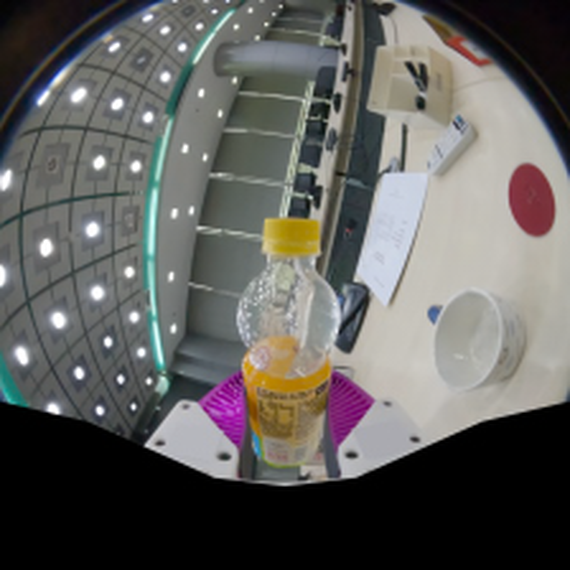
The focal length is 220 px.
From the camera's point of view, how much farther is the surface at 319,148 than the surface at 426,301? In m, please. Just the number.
3.75
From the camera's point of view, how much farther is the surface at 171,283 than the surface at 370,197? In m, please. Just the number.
2.35
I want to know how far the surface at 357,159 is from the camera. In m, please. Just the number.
1.76
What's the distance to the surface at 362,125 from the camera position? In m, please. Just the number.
1.61
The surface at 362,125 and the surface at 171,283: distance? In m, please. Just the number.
4.27
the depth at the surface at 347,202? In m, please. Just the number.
1.86
